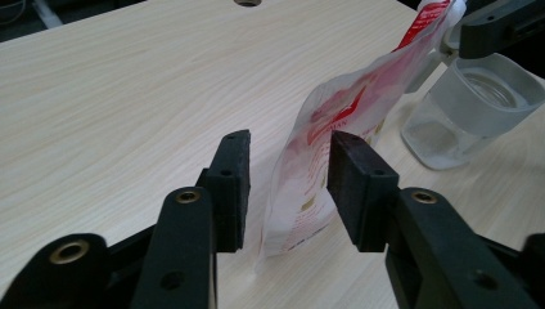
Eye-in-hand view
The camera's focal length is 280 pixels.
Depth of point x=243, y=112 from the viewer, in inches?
13.1 in.
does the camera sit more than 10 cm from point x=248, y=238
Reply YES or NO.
YES.
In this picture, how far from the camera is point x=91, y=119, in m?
0.306 m.
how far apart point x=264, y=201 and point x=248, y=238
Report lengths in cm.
4.0 cm.
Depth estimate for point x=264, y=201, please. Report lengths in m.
0.273 m.
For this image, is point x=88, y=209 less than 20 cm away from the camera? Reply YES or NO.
NO.
